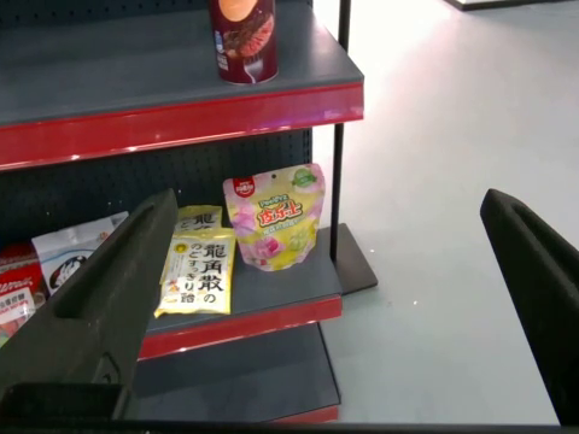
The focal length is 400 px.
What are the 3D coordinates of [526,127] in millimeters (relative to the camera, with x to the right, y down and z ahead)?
(1322, -502, 2186)

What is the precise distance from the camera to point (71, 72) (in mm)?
467

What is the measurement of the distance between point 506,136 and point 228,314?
78.69 inches

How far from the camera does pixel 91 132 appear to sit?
1.308ft

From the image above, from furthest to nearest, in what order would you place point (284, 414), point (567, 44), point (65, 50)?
point (567, 44) > point (284, 414) > point (65, 50)

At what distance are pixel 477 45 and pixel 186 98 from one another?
313.4 centimetres

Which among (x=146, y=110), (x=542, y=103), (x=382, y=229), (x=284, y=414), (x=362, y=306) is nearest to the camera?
(x=146, y=110)

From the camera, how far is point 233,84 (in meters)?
0.426

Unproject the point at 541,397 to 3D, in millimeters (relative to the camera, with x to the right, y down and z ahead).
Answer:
(751, 539, 1170)

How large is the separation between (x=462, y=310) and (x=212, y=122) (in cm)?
125.9

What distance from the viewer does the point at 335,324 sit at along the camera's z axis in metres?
1.340

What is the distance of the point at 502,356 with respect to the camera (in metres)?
1.263

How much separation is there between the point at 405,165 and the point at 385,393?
113.8 centimetres

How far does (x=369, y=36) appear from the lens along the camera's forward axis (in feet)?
9.803

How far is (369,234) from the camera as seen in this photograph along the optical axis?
1.642 meters

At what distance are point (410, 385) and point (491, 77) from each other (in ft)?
7.151

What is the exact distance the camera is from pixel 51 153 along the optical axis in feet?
1.314

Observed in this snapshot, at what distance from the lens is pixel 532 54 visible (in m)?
2.791

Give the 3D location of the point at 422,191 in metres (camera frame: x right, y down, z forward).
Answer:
(0.617, -0.120, 1.831)

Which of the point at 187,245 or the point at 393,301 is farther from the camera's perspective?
the point at 393,301

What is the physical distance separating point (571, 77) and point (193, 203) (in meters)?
2.771

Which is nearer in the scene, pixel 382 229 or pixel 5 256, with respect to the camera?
pixel 5 256

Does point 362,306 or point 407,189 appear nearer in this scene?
point 362,306
